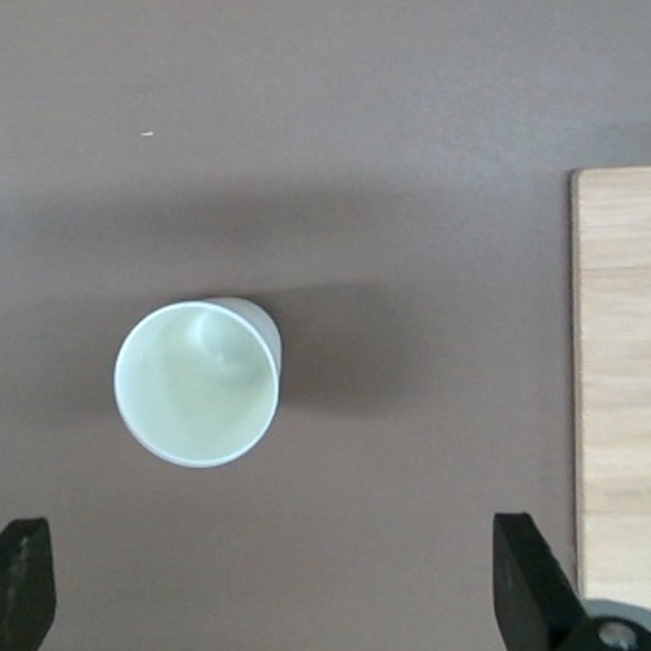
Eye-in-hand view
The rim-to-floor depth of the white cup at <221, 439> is 75 millimeters.
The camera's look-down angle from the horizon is 78 deg.
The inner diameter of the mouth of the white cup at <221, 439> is 68 millimeters.
